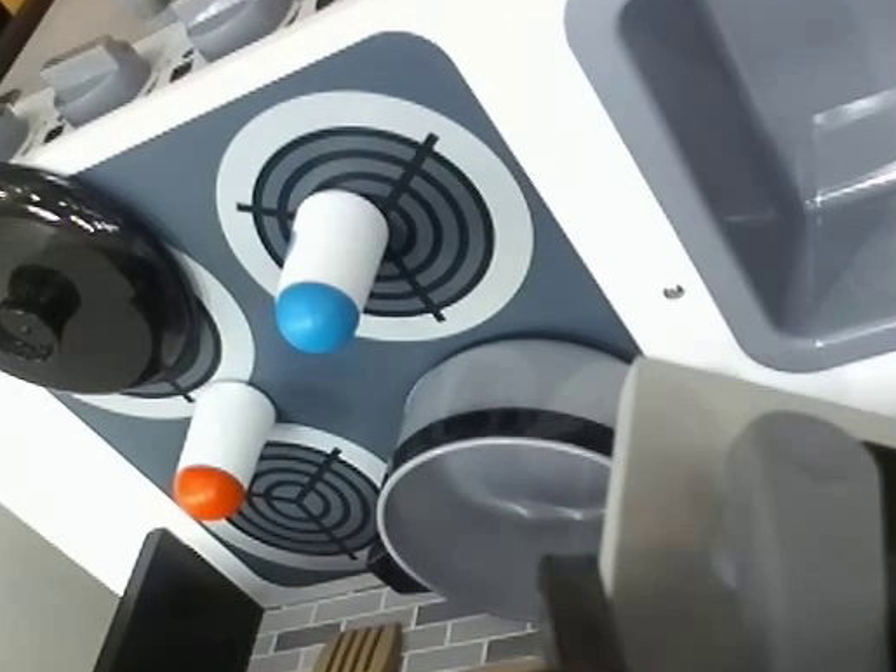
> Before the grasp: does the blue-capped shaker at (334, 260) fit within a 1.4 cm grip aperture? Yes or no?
No.
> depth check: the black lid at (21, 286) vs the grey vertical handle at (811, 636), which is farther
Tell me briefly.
That would be the black lid.
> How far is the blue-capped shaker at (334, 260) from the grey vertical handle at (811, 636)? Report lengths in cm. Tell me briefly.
Somewhere around 32.7 cm.
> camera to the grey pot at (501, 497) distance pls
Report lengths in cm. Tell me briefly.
That's 58.6 cm.
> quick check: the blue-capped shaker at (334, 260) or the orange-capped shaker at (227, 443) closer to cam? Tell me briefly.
the blue-capped shaker
